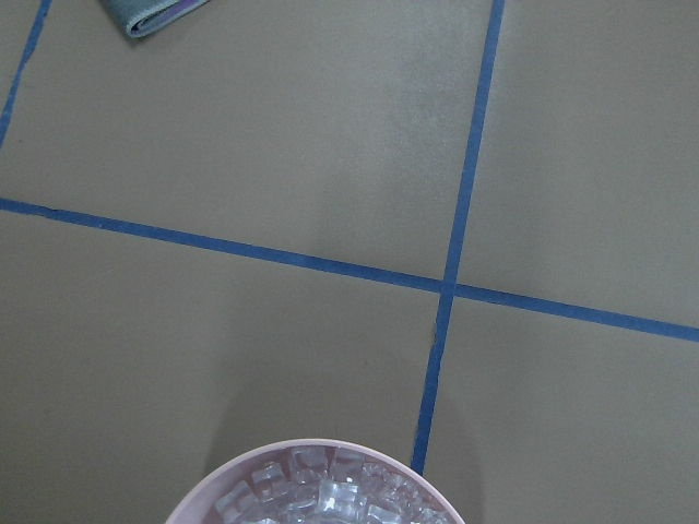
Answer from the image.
Give an estimate of the distance between the point at (1, 100) and the point at (391, 117). Report lengths in centimeters. Tell me briefly.
=> It's about 34.5 cm.
What distance is the point at (1, 100) from the camera at? Report lengths in centimeters. Tell me briefly.
=> Estimated at 44.5 cm.
How far is the point at (33, 316) from me, looking through this camera? Report lengths in centimeters. Tell me briefly.
=> Around 40.9 cm.
Need depth of the point at (200, 386) from the camera. Report lengths in centimeters. Tell me briefly.
=> Roughly 39.1 cm from the viewpoint.
Along the viewing direction, how far away is the point at (377, 429)? Report lengths in centimeters. Tell me briefly.
=> Close to 37.7 cm.
